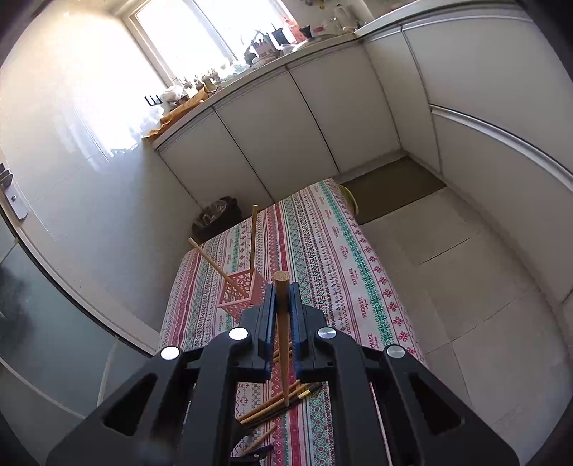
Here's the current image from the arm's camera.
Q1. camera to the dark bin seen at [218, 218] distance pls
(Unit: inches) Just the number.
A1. 39.7

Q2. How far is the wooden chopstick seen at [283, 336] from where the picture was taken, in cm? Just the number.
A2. 13.2

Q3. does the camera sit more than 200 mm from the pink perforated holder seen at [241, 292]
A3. yes

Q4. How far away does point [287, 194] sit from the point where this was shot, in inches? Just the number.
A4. 48.6

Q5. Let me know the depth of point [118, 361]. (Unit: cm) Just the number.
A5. 37.7

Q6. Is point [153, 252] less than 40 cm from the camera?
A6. no

